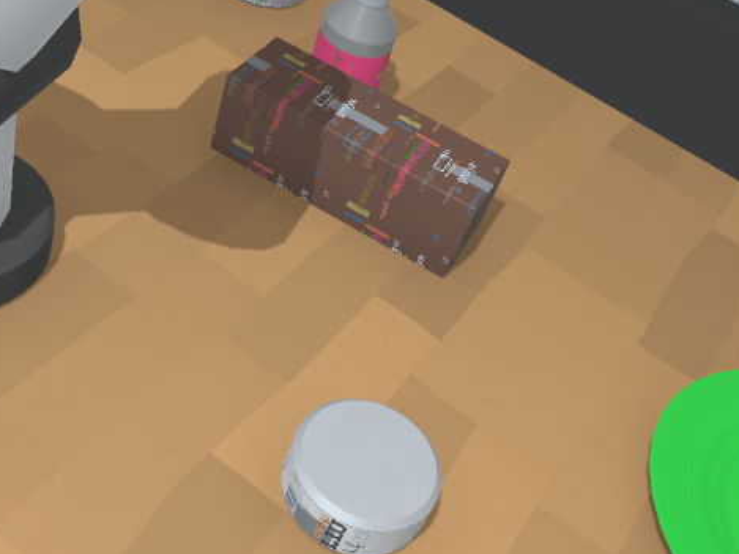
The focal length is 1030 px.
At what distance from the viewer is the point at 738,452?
2.272ft

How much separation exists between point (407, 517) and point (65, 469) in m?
0.18

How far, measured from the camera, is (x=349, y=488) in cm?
54.8

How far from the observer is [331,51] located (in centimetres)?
77.6

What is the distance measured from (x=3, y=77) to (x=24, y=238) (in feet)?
0.41

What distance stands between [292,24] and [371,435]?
46.3 cm

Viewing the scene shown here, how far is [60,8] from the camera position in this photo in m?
0.47

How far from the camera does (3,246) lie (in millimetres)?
593

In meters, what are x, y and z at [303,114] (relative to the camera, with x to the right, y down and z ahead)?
(-0.046, -0.113, 0.707)

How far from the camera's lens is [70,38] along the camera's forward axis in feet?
1.81

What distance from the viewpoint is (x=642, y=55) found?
264.0cm

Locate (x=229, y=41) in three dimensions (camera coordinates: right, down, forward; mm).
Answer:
(-119, -199, 863)

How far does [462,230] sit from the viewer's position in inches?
27.66
